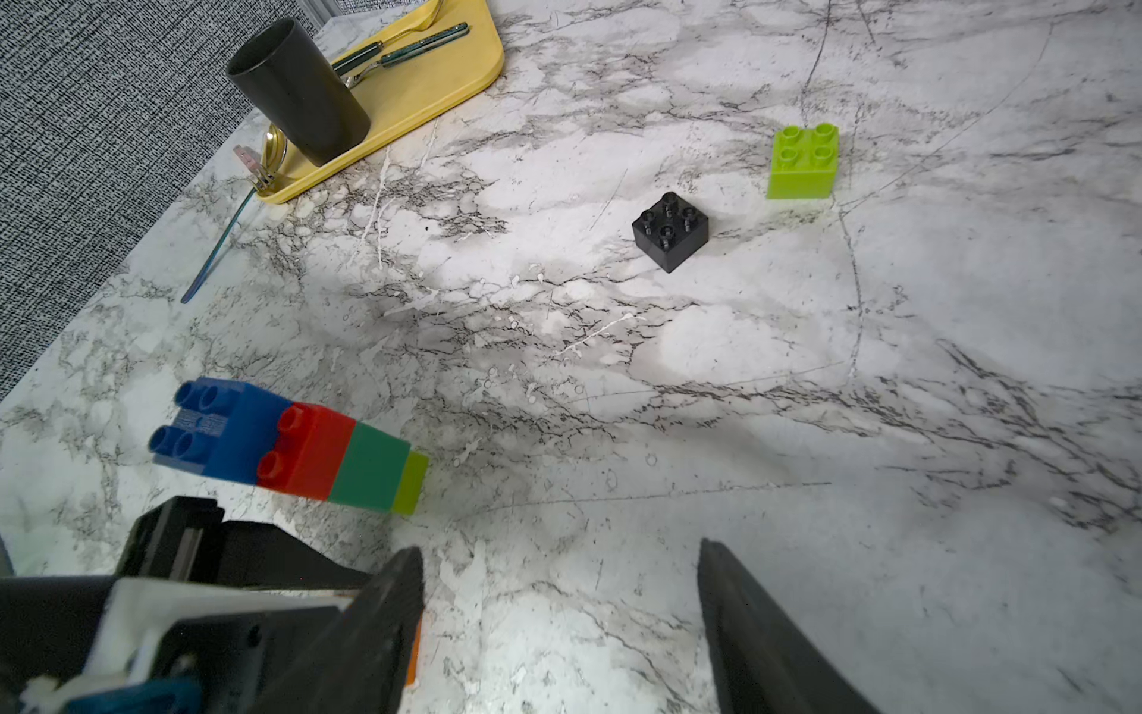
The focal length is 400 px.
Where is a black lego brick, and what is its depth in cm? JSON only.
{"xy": [672, 229], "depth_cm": 22.9}
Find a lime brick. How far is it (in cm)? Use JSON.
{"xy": [803, 169], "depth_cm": 22.1}
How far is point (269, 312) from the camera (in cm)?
36.3
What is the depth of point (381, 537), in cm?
23.2
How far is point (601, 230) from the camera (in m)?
0.275
